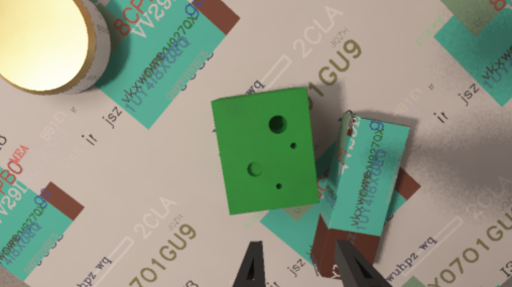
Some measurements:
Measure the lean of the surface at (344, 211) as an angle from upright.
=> 90 deg.
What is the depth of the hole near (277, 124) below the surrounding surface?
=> 1.9 cm.
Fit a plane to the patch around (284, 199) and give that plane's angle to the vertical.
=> 90 deg.
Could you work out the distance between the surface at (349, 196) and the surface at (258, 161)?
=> 8.6 cm.
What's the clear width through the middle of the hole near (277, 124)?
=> 1.3 cm.
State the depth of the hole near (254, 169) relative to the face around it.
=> 0.4 cm.
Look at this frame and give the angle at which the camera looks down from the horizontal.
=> 80 deg.
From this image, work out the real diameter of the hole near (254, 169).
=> 1.1 cm.
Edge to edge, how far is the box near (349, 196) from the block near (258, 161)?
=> 2.0 cm.
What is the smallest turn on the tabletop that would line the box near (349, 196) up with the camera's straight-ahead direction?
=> 15 deg.
